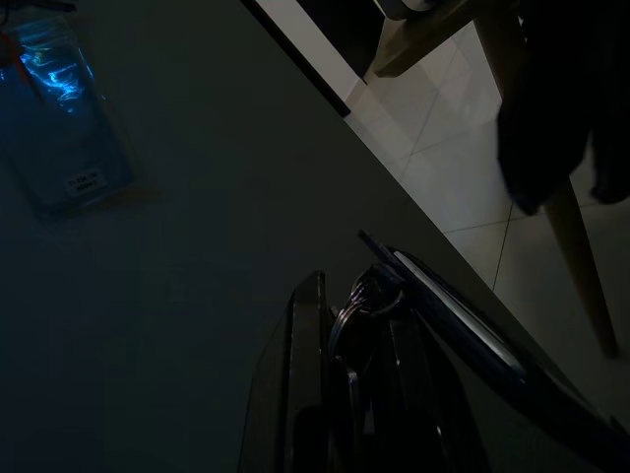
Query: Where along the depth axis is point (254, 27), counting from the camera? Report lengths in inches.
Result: 13.0 inches
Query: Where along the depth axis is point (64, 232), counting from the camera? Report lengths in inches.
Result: 8.7 inches
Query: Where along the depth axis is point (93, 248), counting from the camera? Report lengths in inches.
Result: 9.0 inches
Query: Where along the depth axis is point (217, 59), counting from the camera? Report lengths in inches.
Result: 11.8 inches
